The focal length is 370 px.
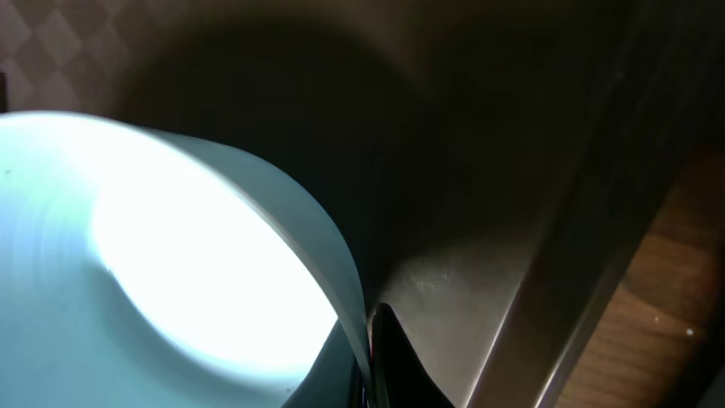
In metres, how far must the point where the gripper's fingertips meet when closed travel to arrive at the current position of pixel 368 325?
0.02

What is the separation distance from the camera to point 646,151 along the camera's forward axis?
0.297 ft

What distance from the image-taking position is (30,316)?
0.10 meters

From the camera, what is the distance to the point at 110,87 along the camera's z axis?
0.11 meters

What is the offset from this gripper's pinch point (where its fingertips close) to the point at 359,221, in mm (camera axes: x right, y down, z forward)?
(0, -29, 15)

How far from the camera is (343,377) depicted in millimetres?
60

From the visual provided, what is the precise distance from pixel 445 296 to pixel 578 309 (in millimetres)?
37

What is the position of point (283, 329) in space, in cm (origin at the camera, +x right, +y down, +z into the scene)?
(-2.3, 3.9, 11.4)

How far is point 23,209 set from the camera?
0.10 meters

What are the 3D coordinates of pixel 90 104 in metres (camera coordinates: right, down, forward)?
(-0.085, -0.031, 0.115)

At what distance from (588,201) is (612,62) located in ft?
0.11

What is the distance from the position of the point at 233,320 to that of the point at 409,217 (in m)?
0.07

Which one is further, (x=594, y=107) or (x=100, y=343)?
(x=100, y=343)

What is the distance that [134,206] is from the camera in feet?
0.35

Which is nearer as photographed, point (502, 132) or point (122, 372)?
point (502, 132)

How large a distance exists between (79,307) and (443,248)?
11.2cm

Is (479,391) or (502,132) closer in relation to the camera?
(502,132)

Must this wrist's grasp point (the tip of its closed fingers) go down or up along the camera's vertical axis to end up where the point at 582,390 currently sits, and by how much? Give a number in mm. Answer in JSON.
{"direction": "down", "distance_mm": 22}

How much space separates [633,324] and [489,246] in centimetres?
4.5

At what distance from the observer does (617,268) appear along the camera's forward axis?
0.10 meters

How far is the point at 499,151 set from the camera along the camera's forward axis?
0.10 meters

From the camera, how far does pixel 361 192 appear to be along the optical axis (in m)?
0.11

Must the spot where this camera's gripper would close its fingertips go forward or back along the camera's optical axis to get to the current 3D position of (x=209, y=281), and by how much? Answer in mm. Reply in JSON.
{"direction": "forward", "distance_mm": 20}

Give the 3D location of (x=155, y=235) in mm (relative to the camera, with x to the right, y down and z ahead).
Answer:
(-62, 10, 111)

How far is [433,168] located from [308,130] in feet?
0.12
